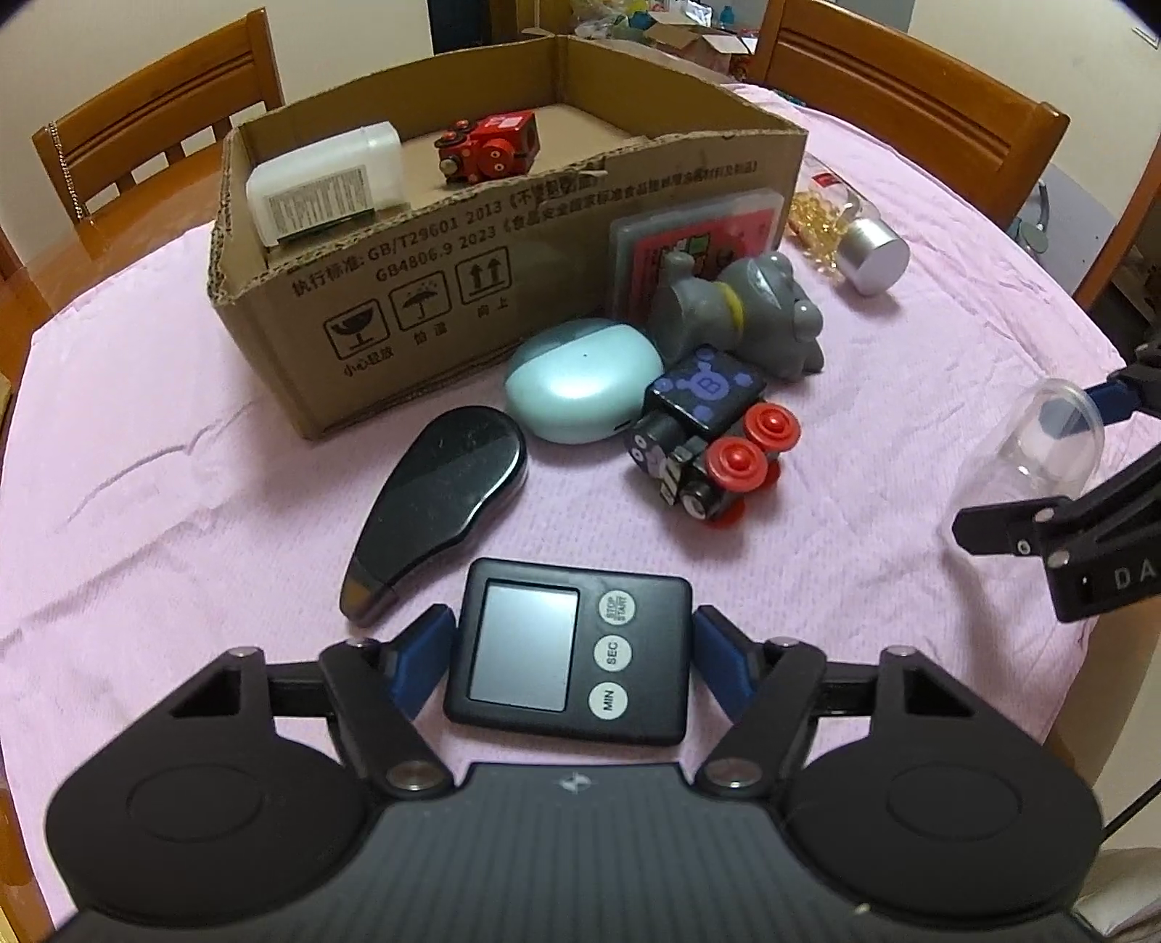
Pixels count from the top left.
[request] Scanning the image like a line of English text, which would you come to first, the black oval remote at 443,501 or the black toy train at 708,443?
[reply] The black oval remote.
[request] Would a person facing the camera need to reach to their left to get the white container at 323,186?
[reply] No.
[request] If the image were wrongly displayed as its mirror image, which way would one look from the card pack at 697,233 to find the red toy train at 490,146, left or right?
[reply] Right.
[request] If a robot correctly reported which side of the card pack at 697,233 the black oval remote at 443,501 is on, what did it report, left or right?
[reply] Left.
